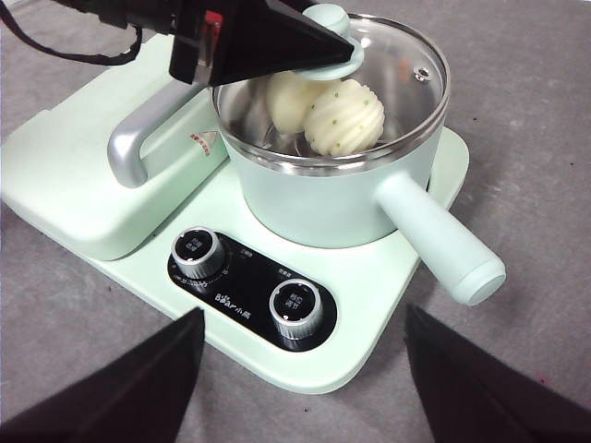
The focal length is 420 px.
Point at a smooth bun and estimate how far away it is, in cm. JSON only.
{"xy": [288, 97], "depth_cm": 30.6}
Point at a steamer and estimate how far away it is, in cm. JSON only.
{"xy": [323, 197], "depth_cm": 25.8}
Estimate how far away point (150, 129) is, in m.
0.300
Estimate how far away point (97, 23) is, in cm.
66.7
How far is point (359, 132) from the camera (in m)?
0.287
